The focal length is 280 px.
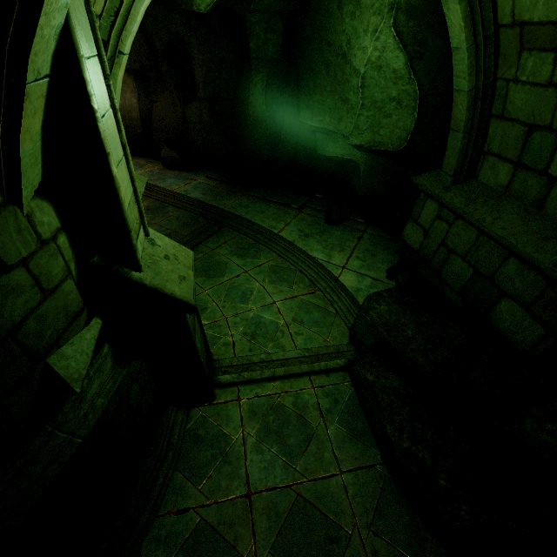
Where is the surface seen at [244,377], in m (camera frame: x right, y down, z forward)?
(-0.54, 1.60, 4.51)

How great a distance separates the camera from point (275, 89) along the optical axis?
8.06 metres

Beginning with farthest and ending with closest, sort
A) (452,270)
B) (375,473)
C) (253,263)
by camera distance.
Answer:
1. (253,263)
2. (452,270)
3. (375,473)

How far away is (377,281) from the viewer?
6.39m

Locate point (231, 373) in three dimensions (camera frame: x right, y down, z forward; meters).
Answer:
(-0.78, 1.57, 4.58)

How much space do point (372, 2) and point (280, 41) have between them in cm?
308

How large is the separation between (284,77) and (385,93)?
410cm

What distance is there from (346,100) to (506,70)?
112 inches

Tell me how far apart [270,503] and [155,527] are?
4.26 feet

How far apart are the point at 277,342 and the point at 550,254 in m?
4.37

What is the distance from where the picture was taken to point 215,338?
202 inches

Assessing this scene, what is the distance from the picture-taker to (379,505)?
343cm

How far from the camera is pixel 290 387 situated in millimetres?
4512

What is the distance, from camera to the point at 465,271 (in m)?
5.45

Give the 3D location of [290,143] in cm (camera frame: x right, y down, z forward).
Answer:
(40, -461, 948)

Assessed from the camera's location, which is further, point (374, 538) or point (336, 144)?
point (336, 144)

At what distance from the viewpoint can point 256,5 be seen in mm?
5758

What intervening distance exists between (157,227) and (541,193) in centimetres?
827

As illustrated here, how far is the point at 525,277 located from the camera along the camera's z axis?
14.5ft

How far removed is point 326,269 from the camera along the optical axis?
258 inches

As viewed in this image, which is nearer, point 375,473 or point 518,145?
point 375,473

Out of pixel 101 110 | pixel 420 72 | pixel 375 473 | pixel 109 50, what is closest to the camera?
pixel 101 110
